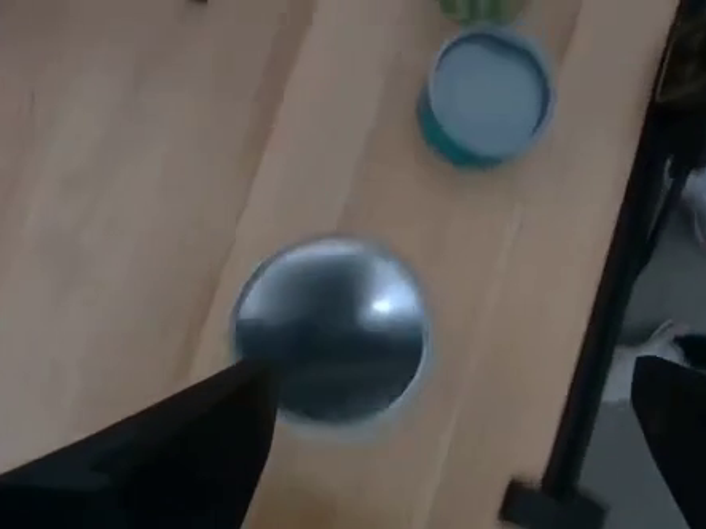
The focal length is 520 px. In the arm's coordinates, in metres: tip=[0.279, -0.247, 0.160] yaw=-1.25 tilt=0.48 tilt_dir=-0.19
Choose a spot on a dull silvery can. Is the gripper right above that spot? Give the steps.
Dull silvery can: at (330, 332)
Going straight down, the gripper lands at: (399, 362)
Gap right in the picture ≈ -0.023 m
Gap up in the picture ≈ 0.011 m
Picture right, in the arm's axes = (cos(yaw), sin(yaw)) = (cos(-1.25), sin(-1.25)) = (0.315, -0.949)
Picture up, in the arm's axes = (-sin(yaw), cos(yaw)) = (0.949, 0.315)
Move = gap right × picture right + gap up × picture up = -0.023 × (0.315, -0.949) + 0.011 × (0.949, 0.315) = (0.003, 0.025) m
Goal = tip + move = (0.279, -0.247) + (0.003, 0.025) = (0.282, -0.222) m
Length of the move = √(0.003² + 0.025²) = 0.025 m
Lined up (within 0.02 m)? 0.025 ≥ 0.02, so no
